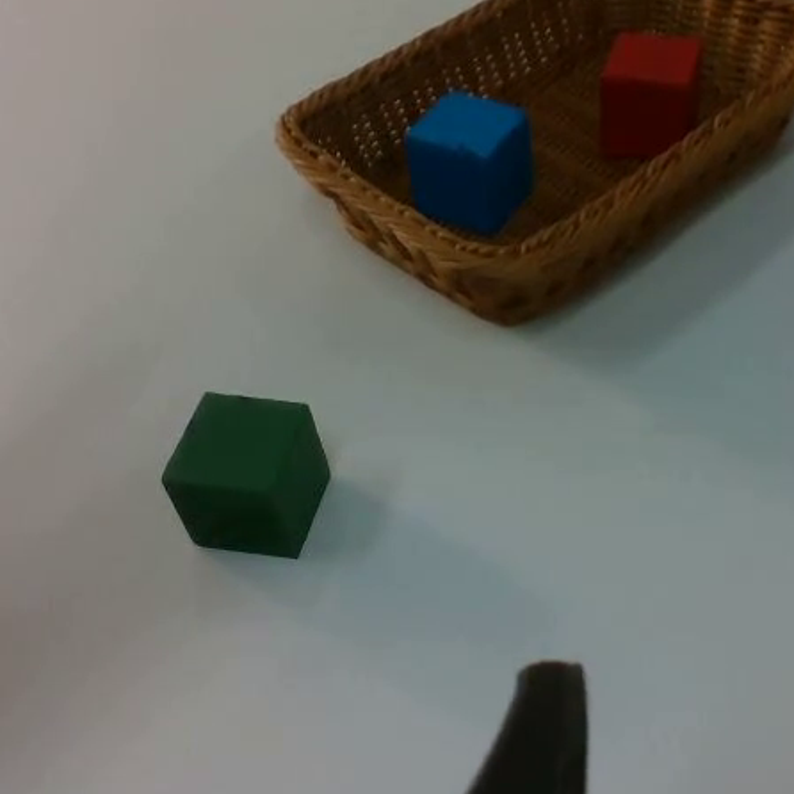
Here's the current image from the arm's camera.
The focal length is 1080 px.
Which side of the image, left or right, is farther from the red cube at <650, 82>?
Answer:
left
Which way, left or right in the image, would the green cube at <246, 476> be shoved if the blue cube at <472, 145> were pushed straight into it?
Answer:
left
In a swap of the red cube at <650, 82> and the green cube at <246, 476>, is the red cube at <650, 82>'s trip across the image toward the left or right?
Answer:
left
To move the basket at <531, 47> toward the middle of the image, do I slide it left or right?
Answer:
left
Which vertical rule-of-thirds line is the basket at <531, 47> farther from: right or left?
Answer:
left
